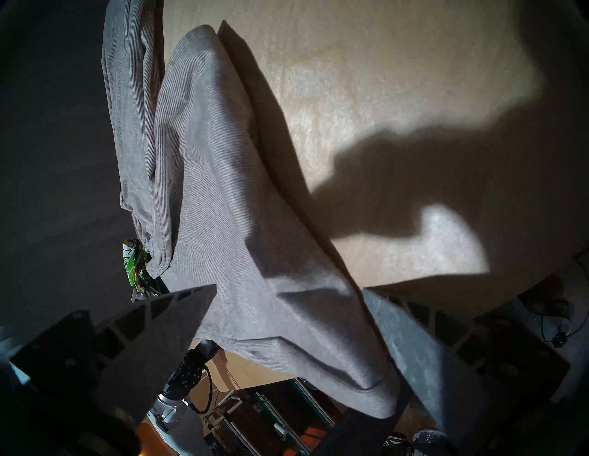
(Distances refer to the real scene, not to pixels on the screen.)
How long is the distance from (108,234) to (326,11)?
166.2 cm

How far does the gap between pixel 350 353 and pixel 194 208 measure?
19.2cm

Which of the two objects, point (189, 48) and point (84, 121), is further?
point (84, 121)

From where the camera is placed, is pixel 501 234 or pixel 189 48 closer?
pixel 501 234

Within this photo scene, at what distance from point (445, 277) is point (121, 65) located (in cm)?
39.3

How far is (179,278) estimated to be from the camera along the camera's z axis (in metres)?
0.368

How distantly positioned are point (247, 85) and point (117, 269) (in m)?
1.957

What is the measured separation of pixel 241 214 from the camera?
10.6 cm

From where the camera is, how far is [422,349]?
0.219 feet

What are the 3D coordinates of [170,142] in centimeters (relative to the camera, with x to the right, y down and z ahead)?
(-9.9, -6.9, 17.4)

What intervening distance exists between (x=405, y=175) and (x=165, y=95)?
0.499 feet

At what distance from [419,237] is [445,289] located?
25 mm

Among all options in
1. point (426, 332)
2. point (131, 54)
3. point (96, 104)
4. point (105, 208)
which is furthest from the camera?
point (105, 208)

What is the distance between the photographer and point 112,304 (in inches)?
71.45

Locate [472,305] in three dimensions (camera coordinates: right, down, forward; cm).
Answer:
(7.4, 3.2, 8.1)

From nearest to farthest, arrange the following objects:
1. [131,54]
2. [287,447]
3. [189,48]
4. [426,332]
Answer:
1. [426,332]
2. [189,48]
3. [131,54]
4. [287,447]

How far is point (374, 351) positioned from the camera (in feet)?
0.374

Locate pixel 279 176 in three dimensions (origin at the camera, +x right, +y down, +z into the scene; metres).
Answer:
(-0.007, -0.030, 0.132)

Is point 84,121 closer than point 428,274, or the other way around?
point 428,274

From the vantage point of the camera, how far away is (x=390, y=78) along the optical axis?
73 mm

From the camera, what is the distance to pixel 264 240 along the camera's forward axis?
4.42 inches

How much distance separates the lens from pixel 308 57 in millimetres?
91

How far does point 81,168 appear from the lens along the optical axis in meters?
0.881
